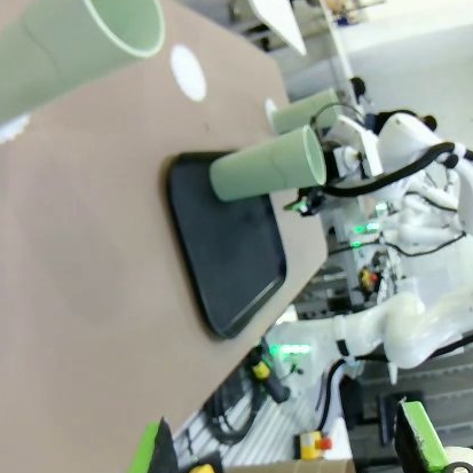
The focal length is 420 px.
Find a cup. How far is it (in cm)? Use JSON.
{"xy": [290, 160], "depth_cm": 55.2}
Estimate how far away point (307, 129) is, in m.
0.565
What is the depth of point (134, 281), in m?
0.429
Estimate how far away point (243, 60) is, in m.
0.855
